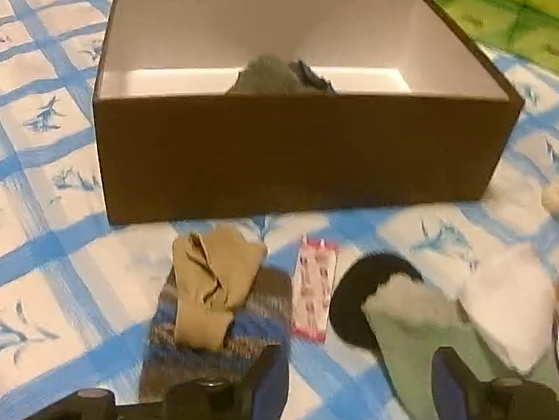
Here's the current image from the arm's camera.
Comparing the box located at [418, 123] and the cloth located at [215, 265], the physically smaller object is the cloth.
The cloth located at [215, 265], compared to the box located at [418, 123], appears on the left side in the image.
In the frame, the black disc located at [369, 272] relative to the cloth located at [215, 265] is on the right.
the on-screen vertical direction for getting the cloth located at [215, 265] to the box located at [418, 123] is up
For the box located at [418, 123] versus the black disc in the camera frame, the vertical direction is up.
